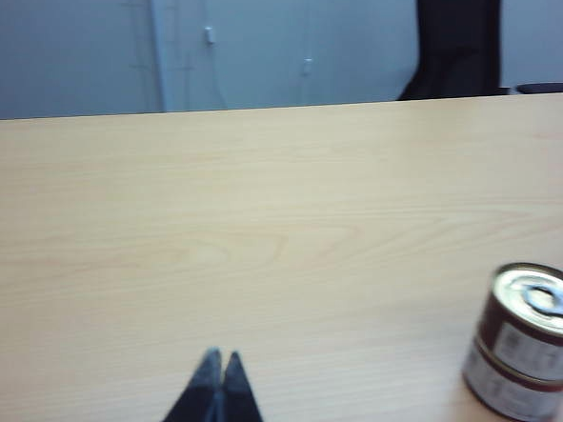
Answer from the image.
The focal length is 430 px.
the can beneath at (510, 393) offset left or right of the fingertips: Right: 0.142 metres.
the top can at (523, 319) left/right from fingers: Right: 0.142 metres.
the can beneath at (510, 393) offset above or below gripper aim (wrist camera): Down: 0.131 metres.
the top can at (523, 319) approach depth from fingertips: 0.103 metres.
